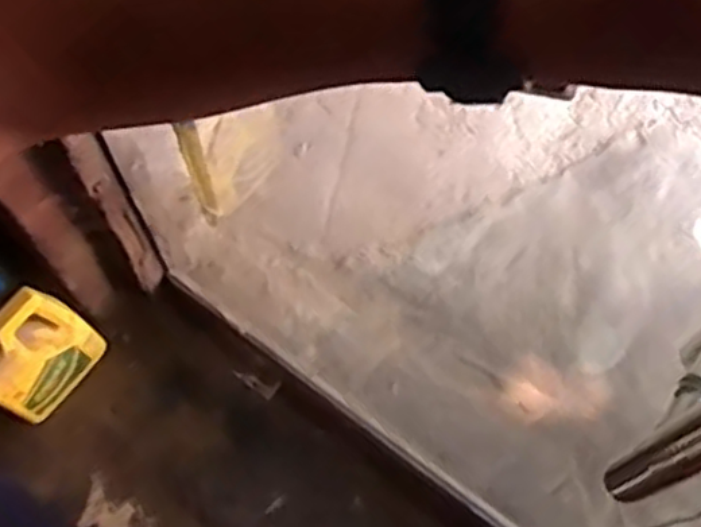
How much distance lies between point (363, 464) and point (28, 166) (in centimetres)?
71.0

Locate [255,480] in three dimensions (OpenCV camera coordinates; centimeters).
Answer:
(-15.7, 36.0, 150.6)

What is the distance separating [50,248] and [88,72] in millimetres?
1084

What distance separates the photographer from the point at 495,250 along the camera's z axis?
1.67m

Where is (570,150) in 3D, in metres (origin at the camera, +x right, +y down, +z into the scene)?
(0.432, -0.222, 1.743)

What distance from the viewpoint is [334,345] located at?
158.2 cm

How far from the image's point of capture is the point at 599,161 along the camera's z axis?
1735mm

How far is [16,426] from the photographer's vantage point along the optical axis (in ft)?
5.08

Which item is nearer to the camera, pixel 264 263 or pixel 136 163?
pixel 136 163

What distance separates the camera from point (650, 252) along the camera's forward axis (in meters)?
1.60

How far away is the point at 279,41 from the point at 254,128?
4.511 ft

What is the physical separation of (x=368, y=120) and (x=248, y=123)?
236 mm

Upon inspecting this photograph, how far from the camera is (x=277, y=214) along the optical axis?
67.41 inches

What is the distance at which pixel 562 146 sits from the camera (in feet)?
5.72

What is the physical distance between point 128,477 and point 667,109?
4.041 ft

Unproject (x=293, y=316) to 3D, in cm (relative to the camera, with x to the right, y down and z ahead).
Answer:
(-10.0, 9.2, 158.4)

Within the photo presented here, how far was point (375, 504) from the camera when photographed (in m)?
1.47

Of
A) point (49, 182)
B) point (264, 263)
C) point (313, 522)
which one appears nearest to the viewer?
point (49, 182)

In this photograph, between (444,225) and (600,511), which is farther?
(444,225)

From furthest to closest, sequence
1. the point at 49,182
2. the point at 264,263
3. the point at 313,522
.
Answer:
the point at 264,263
the point at 313,522
the point at 49,182

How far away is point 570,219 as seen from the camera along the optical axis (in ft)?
5.56

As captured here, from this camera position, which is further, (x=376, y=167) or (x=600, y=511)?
(x=376, y=167)

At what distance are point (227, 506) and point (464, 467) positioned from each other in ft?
1.31
